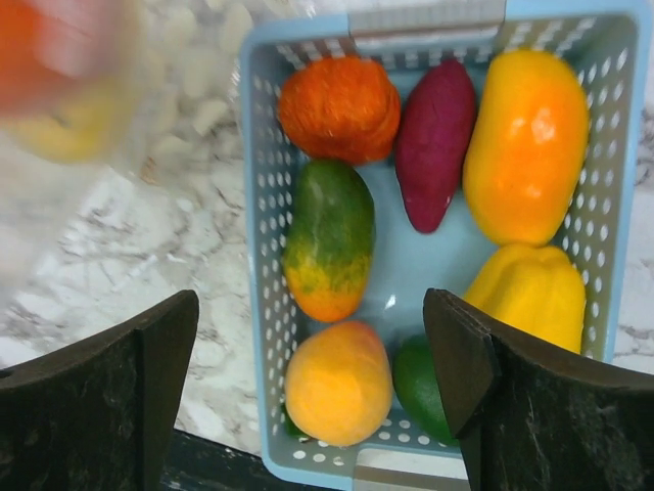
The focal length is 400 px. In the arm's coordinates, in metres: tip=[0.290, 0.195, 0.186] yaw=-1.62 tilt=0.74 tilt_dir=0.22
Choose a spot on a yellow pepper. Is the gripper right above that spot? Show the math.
Yellow pepper: pixel (531, 292)
Going straight down, the gripper lands at: (359, 244)
Gap right in the picture ≈ 0.103 m
Gap up in the picture ≈ -0.021 m
Picture right, in the arm's axes = (cos(yaw), sin(yaw)) = (cos(-1.62), sin(-1.62)) = (-0.049, -0.999)
Picture up, in the arm's axes = (-sin(yaw), cos(yaw)) = (0.999, -0.049)
Move = gap right * picture right + gap up * picture up = 0.103 * (-0.049, -0.999) + (-0.021) * (0.999, -0.049) = (-0.026, -0.102) m
Target = tip + move = (0.290, 0.195) + (-0.026, -0.102) = (0.264, 0.093) m
Distance to move = sqrt((-0.026)^2 + (-0.102)^2) = 0.105 m
Lined up (within 0.02 m)? 0.105 >= 0.02, so no
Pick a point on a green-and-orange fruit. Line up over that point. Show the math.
Green-and-orange fruit: pixel (327, 235)
Going straight down, the gripper lands at: (359, 244)
Gap right in the picture ≈ -0.019 m
Gap up in the picture ≈ 0.006 m
Picture right, in the arm's axes = (cos(yaw), sin(yaw)) = (cos(-1.62), sin(-1.62)) = (-0.049, -0.999)
Picture up, in the arm's axes = (-sin(yaw), cos(yaw)) = (0.999, -0.049)
Move = gap right * picture right + gap up * picture up = -0.019 * (-0.049, -0.999) + 0.006 * (0.999, -0.049) = (0.007, 0.019) m
Target = tip + move = (0.290, 0.195) + (0.007, 0.019) = (0.297, 0.214) m
Distance to move = sqrt(0.007^2 + 0.019^2) = 0.02025 m
Lined up before the move (within 0.02 m)? 0.02025 >= 0.02, so no
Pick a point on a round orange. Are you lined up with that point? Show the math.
Round orange: pixel (337, 382)
Going straight down, the gripper lands at: (359, 244)
Gap right in the picture ≈ -0.011 m
Gap up in the picture ≈ -0.091 m
Picture right, in the arm's axes = (cos(yaw), sin(yaw)) = (cos(-1.62), sin(-1.62)) = (-0.049, -0.999)
Picture up, in the arm's axes = (-sin(yaw), cos(yaw)) = (0.999, -0.049)
Move = gap right * picture right + gap up * picture up = -0.011 * (-0.049, -0.999) + (-0.091) * (0.999, -0.049) = (-0.090, 0.015) m
Target = tip + move = (0.290, 0.195) + (-0.090, 0.015) = (0.200, 0.210) m
Distance to move = sqrt((-0.090)^2 + 0.015^2) = 0.091 m
Lined up (within 0.02 m)? 0.091 >= 0.02, so no
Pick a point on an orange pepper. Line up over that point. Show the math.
Orange pepper: pixel (526, 143)
Going straight down, the gripper lands at: (359, 244)
Gap right in the picture ≈ 0.098 m
Gap up in the picture ≈ 0.063 m
Picture right, in the arm's axes = (cos(yaw), sin(yaw)) = (cos(-1.62), sin(-1.62)) = (-0.049, -0.999)
Picture up, in the arm's axes = (-sin(yaw), cos(yaw)) = (0.999, -0.049)
Move = gap right * picture right + gap up * picture up = 0.098 * (-0.049, -0.999) + 0.063 * (0.999, -0.049) = (0.058, -0.101) m
Target = tip + move = (0.290, 0.195) + (0.058, -0.101) = (0.348, 0.094) m
Distance to move = sqrt(0.058^2 + (-0.101)^2) = 0.116 m
Lined up before the move (within 0.02 m)? 0.116 >= 0.02, so no
